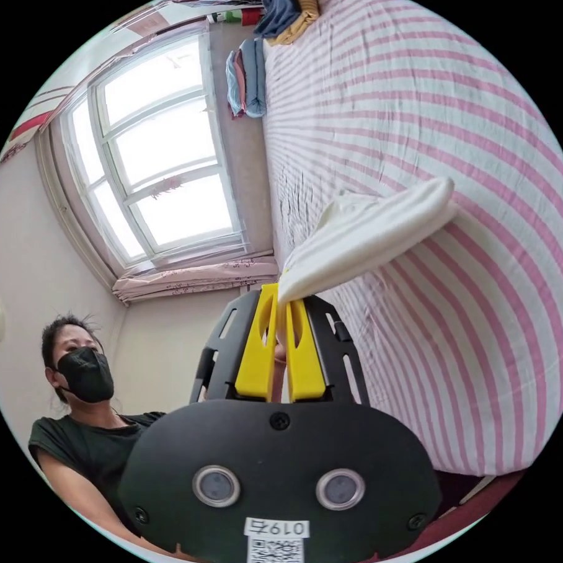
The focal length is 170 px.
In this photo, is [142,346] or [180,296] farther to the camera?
[180,296]

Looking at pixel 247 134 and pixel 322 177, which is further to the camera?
pixel 247 134

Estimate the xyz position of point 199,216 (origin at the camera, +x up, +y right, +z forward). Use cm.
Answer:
(84.8, -105.8, 203.1)

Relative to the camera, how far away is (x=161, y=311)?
2056mm

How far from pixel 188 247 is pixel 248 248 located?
90.2cm

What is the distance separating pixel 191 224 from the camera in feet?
6.871

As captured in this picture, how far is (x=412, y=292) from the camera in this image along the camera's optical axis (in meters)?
0.218

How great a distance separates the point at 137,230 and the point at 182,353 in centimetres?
172.0

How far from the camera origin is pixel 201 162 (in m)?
1.547

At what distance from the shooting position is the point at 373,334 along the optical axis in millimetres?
357

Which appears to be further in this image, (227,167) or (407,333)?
(227,167)

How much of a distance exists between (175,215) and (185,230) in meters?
0.261

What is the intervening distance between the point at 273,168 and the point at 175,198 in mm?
1431

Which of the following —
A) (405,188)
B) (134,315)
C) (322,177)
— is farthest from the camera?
(134,315)

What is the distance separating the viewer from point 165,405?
129.9 cm

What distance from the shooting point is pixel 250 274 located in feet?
6.866

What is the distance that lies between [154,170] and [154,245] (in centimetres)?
108.3

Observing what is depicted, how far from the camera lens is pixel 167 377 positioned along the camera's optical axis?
1.501 m

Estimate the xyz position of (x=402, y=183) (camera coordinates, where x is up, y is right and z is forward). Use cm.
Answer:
(13.0, 15.8, 17.5)

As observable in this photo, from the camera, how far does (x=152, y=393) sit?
135.4 cm

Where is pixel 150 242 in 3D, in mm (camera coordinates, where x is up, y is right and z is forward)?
(567, -1873, 2035)

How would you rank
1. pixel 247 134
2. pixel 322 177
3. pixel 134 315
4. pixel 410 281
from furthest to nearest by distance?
pixel 134 315
pixel 247 134
pixel 322 177
pixel 410 281

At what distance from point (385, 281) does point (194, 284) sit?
7.398 ft
